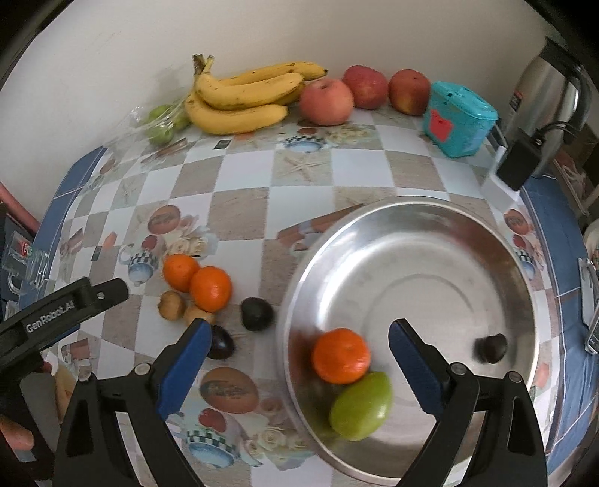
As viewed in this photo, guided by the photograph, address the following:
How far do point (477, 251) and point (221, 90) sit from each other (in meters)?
0.359

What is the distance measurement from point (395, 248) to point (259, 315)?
126 millimetres

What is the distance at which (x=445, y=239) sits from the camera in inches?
7.14

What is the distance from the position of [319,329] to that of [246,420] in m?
0.097

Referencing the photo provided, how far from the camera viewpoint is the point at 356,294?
0.179 metres

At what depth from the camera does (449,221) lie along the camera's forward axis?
0.173m

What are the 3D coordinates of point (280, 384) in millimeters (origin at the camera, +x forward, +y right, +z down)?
(130, -11, 80)

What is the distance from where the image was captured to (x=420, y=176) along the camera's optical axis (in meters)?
0.222

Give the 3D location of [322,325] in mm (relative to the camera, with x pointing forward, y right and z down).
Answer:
(169, 18, 52)

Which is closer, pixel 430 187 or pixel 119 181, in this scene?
pixel 430 187

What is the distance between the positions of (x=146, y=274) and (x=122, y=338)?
0.077 m

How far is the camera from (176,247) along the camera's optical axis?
0.714 feet

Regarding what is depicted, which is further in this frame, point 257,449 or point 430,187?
point 430,187

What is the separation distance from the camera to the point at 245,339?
0.574 ft

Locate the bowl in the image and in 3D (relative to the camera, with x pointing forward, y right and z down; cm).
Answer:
(430, 224), at (18.0, 11.8, -3.0)

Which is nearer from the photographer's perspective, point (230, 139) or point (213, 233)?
point (213, 233)

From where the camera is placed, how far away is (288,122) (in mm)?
286

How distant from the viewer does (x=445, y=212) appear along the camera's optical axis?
0.558 feet
